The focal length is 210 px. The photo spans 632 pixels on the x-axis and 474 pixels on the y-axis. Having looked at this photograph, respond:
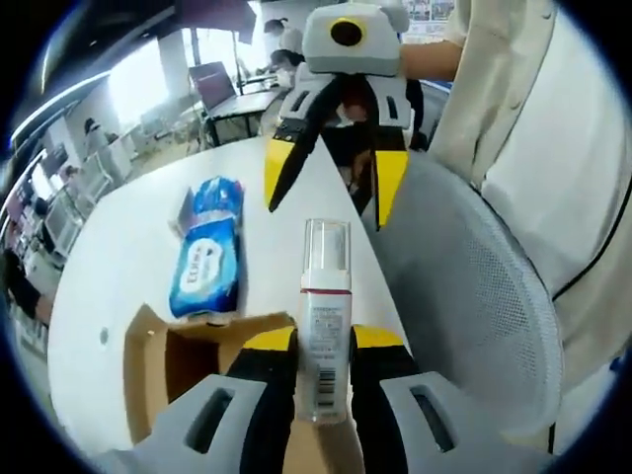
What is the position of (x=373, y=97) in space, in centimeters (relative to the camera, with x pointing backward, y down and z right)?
(-13.1, -10.6, 3.8)

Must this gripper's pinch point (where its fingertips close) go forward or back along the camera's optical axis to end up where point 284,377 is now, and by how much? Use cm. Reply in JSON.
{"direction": "back", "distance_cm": 5.9}

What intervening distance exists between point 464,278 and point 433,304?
0.062 meters

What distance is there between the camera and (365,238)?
36.2 cm

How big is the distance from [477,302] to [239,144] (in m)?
0.798

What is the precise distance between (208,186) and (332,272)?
0.395 metres

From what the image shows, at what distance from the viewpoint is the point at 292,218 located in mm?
400

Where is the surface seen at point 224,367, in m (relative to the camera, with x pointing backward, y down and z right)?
(-0.221, 0.182, -0.137)

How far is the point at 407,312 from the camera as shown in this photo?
0.297m

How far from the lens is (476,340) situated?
0.617 ft

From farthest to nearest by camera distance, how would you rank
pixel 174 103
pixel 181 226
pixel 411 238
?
pixel 174 103
pixel 181 226
pixel 411 238

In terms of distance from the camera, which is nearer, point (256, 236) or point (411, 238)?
point (411, 238)

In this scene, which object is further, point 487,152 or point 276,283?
point 276,283

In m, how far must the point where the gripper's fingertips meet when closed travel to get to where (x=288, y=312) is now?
0.174

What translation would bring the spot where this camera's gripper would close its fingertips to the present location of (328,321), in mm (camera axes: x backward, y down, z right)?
(27, -8, 5)

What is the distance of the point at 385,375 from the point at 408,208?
0.921 feet

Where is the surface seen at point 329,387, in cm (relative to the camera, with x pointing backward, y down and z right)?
(-8.5, 7.7, 0.3)

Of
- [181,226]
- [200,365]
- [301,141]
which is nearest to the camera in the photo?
[301,141]

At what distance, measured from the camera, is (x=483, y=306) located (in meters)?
0.193

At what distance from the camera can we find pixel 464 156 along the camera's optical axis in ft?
0.703

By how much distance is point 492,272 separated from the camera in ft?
0.622

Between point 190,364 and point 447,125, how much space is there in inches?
18.19

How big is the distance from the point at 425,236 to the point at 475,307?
0.128 m

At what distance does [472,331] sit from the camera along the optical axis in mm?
198

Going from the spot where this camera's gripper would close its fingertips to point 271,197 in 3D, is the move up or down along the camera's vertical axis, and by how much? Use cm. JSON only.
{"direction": "up", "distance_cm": 7.5}

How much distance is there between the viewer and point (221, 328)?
0.626ft

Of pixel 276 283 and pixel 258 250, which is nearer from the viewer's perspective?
pixel 276 283
